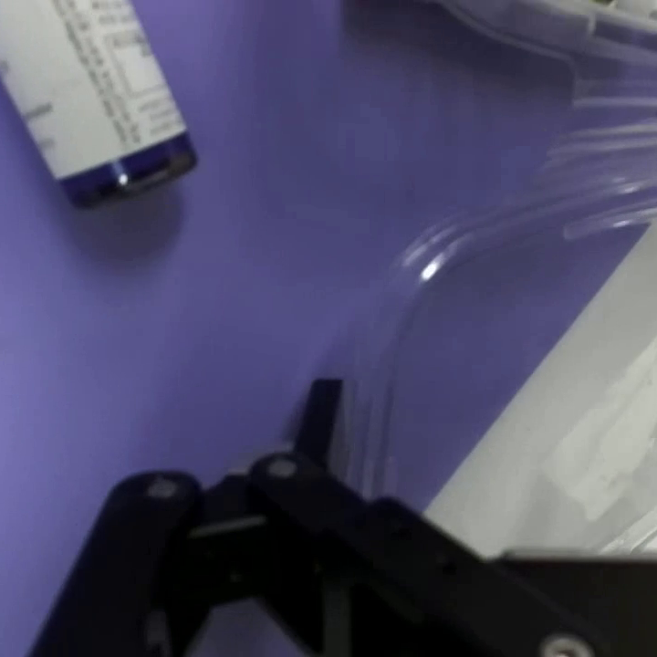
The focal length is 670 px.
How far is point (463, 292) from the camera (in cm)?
18.6
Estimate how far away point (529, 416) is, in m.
0.21
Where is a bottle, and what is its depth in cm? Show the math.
Position in the image: (67, 48)
Edge pixels: (19, 111), (151, 52)
Apparent span = sqrt((151 - 19)^2 + (111 - 52)^2) = 145 px
Real span ≈ 2.3 cm
Distance from the camera = focal length * real span / apparent span = 670 * 2.3 / 145 = 10.6 cm
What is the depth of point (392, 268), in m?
0.17
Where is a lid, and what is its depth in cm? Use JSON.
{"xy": [550, 340], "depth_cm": 21.1}
